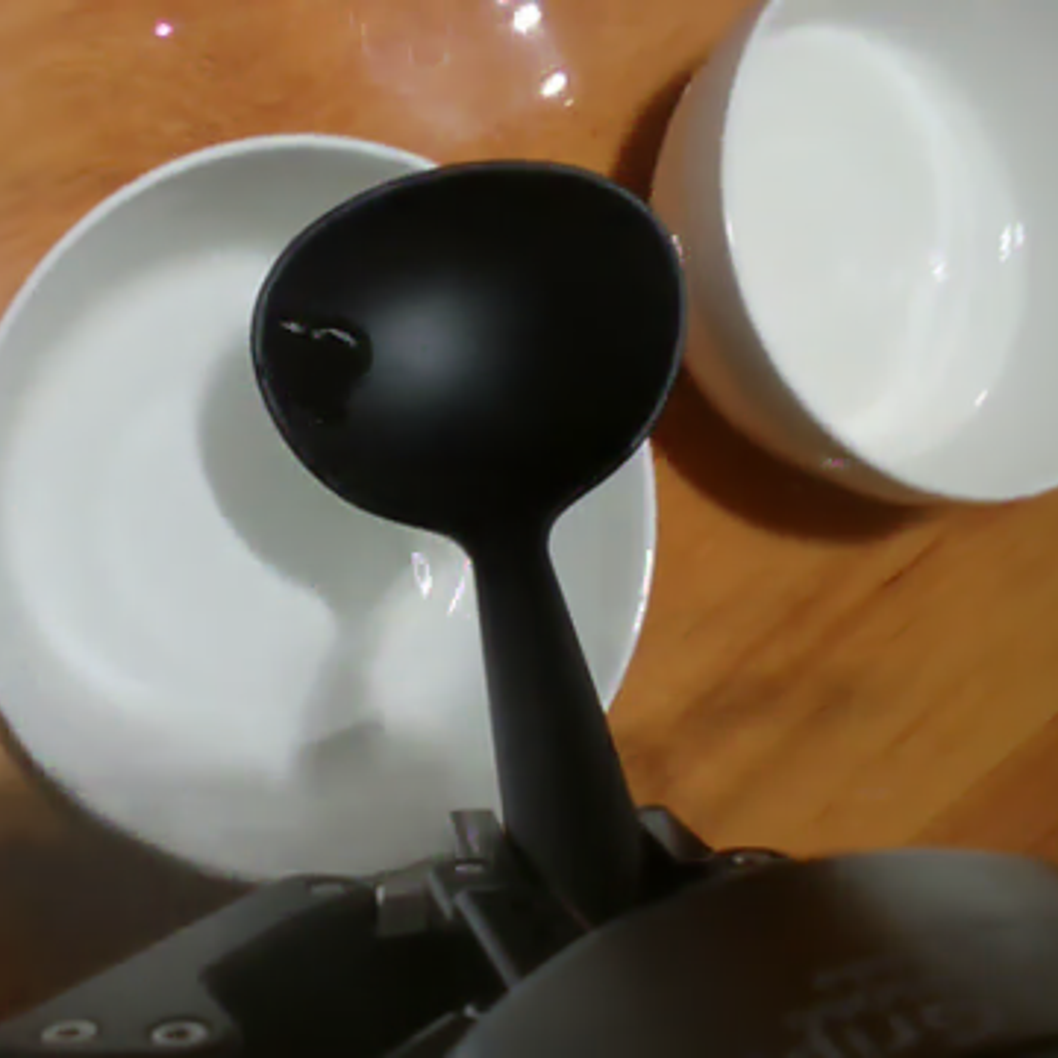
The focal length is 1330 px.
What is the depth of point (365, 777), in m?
0.376
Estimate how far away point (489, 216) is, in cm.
23.3
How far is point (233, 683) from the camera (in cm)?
38.8
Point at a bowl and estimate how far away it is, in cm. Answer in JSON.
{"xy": [924, 180], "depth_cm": 47.4}
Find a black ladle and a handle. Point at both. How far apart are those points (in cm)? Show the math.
Black ladle: pixel (474, 304), depth ≈ 23.5 cm
Handle: pixel (571, 824), depth ≈ 15.2 cm
Offset in the image plane ≈ 7.4 cm
Depth offset = 23.5 - 15.2 = 8.3 cm
Total distance = sqrt(offset in the image plane^2 + depth offset^2) = sqrt(7.4^2 + 8.3^2) = 11.1 cm
